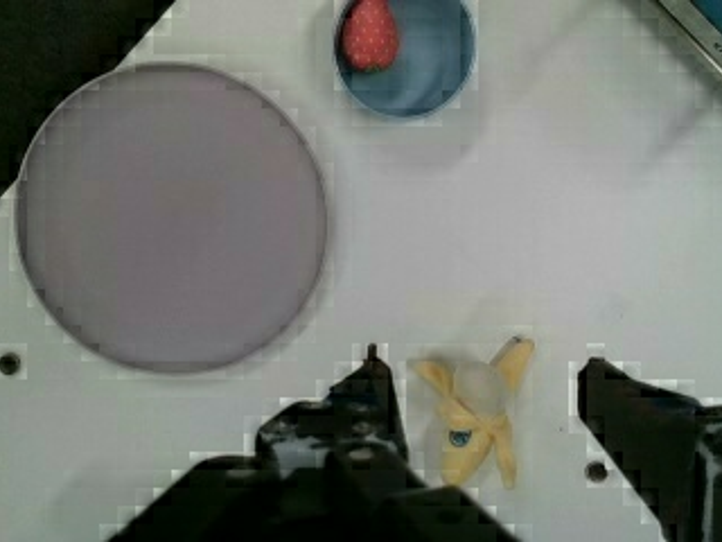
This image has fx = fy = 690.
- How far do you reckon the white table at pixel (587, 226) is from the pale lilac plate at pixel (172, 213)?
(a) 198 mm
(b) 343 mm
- b
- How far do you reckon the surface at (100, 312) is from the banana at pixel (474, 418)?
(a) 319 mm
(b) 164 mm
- a
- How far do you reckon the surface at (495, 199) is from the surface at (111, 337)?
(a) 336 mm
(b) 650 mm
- a
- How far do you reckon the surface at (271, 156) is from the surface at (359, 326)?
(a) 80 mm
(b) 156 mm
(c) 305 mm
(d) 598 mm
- b
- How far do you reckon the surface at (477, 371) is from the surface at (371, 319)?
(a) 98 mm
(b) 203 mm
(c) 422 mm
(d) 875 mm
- a
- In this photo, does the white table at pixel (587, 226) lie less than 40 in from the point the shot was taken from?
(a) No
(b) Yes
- b
